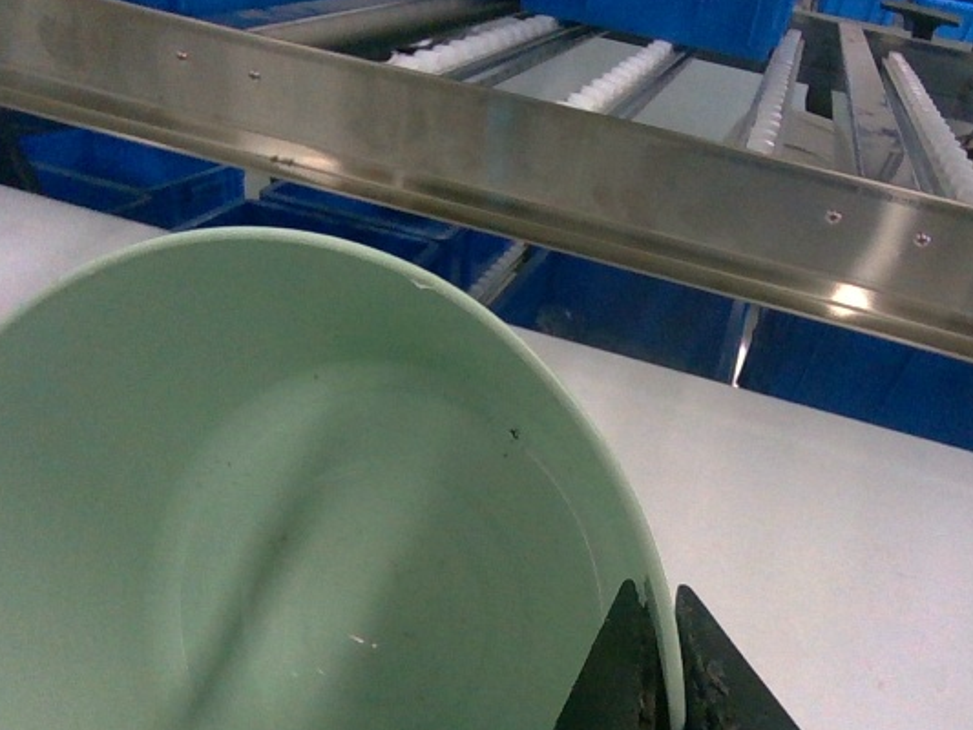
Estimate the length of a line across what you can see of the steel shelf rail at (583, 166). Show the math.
Physical size: about 9.8 cm
Endpoints: (561, 249), (597, 115)
Size in pixels = sqrt((597 - 561)^2 + (249 - 115)^2) = 139 px
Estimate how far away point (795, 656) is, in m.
0.43
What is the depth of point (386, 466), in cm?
13.4
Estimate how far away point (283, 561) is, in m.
0.14
